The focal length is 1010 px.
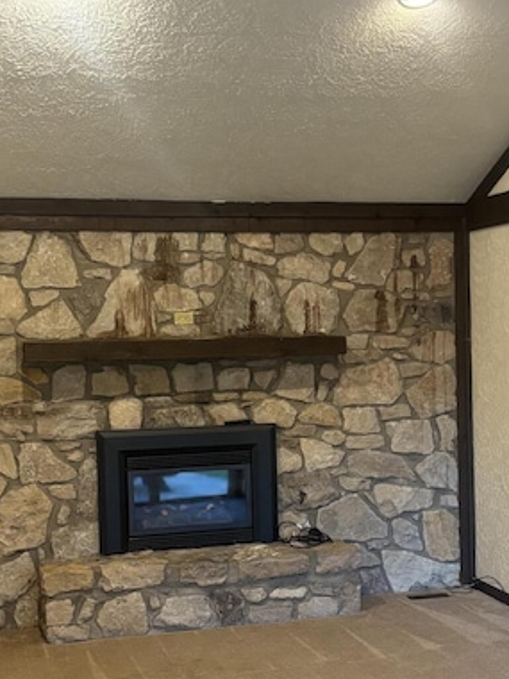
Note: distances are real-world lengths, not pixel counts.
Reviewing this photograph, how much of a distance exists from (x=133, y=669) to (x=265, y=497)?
1.35 meters

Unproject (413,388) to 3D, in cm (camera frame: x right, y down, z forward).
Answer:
(93, 29, 589)

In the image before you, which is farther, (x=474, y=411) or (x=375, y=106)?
(x=474, y=411)

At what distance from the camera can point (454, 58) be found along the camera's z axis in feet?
15.3

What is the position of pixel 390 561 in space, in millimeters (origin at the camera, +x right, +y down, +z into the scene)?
(793, 1298, 5843)

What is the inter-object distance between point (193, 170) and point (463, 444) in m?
2.24

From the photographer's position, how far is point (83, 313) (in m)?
5.43

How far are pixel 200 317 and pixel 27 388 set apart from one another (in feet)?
3.30

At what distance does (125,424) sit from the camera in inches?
216

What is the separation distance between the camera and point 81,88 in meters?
4.57

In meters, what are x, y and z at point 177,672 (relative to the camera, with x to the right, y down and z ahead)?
(-0.34, 1.50, 4.52)

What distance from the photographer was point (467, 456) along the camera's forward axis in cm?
591

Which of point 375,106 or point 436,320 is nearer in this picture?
point 375,106

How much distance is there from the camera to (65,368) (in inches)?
212

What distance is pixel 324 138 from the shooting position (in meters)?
5.17

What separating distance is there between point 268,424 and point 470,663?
70.0 inches

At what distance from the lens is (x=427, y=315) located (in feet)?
19.4

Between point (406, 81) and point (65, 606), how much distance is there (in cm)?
304

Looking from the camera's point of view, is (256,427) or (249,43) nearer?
(249,43)

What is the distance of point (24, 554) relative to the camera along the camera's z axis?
535 cm

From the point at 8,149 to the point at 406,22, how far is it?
1.97 m
